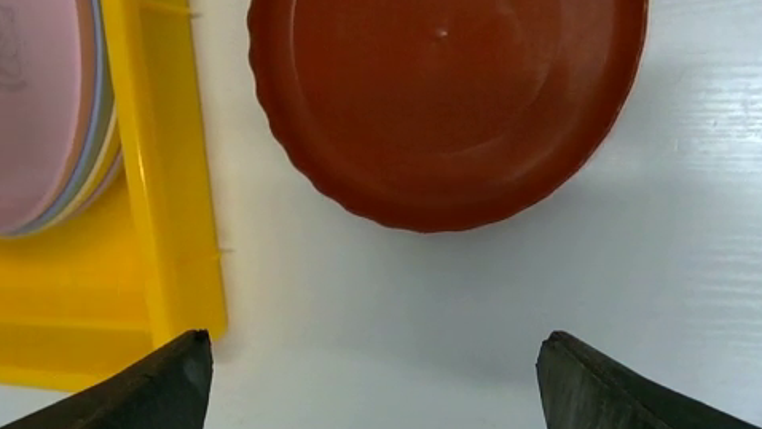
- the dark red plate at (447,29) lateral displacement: Right 0.031 m.
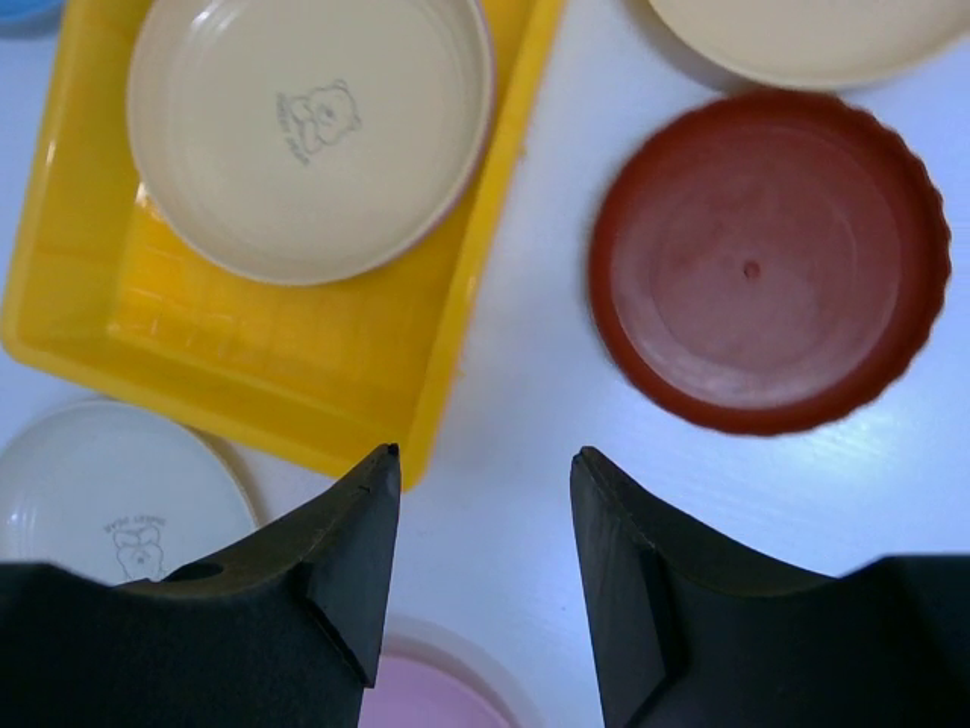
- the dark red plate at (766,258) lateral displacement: Right 0.146 m.
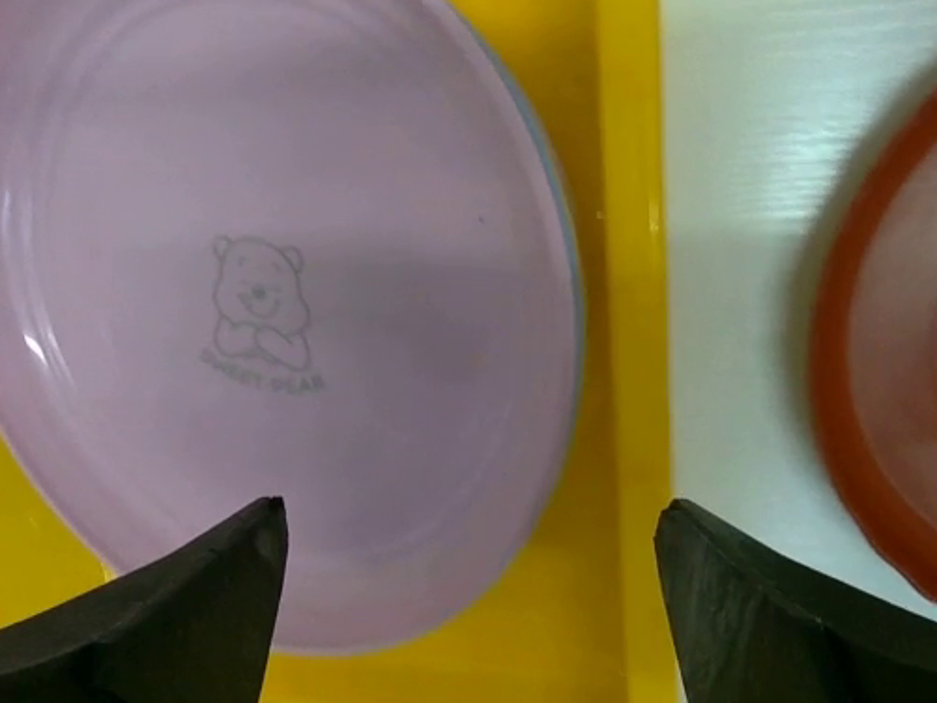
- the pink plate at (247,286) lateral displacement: Left 0.060 m.
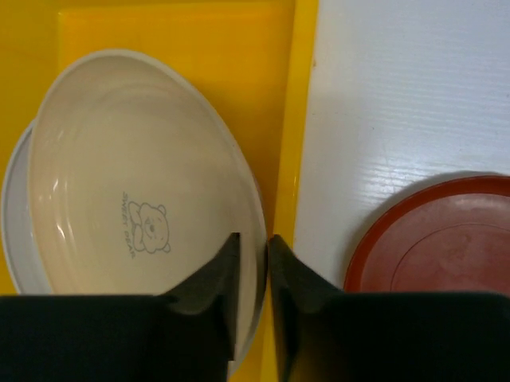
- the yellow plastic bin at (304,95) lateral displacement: Right 0.028 m.
